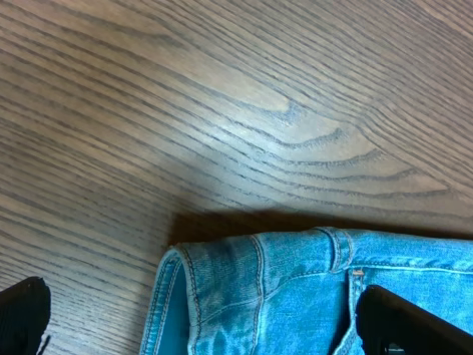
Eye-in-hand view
**Question:** how much the gripper must go left-right, up-down and front-back for touching the denim?
Options: left by 28 millimeters, up by 63 millimeters and forward by 61 millimeters | right by 28 millimeters, down by 63 millimeters and forward by 61 millimeters | left by 28 millimeters, down by 63 millimeters and forward by 61 millimeters | right by 28 millimeters, up by 63 millimeters and forward by 61 millimeters
**Answer:** right by 28 millimeters, down by 63 millimeters and forward by 61 millimeters

